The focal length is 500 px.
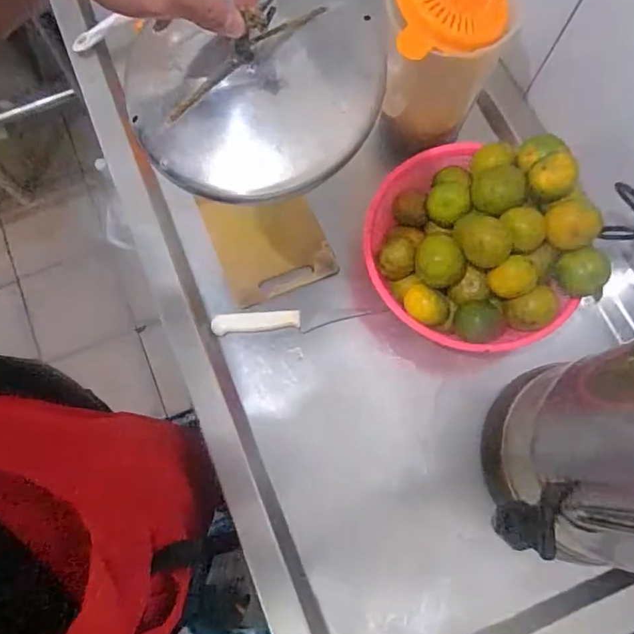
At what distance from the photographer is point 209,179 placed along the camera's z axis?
389mm

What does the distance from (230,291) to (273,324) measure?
84mm

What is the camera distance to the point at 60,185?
1606mm

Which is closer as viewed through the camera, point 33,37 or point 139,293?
point 33,37

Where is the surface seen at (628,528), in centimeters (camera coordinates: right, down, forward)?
(21.5, 14.6, 35.2)

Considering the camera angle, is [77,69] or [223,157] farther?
[77,69]

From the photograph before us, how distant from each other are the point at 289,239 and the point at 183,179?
30.0 centimetres

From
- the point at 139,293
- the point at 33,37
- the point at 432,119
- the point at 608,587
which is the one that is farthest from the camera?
the point at 139,293

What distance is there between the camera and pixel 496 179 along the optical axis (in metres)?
0.59

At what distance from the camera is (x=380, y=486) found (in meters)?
0.63

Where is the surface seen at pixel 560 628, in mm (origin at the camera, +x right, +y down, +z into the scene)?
(282, 363, 589)

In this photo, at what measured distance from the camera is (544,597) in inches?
22.42

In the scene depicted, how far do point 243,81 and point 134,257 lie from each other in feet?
4.38

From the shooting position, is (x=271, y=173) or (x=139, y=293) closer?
(x=271, y=173)

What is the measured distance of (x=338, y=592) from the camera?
0.60m

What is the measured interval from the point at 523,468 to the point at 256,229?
0.44 metres

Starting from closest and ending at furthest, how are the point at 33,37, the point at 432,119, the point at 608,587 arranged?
the point at 608,587, the point at 432,119, the point at 33,37

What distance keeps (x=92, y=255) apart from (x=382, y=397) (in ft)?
4.21

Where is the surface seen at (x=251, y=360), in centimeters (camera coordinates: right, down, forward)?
(-8.6, 5.6, 65.0)

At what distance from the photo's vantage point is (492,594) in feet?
1.90

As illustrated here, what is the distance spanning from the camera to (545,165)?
573mm

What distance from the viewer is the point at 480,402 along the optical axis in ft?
2.10

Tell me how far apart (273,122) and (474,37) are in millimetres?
278
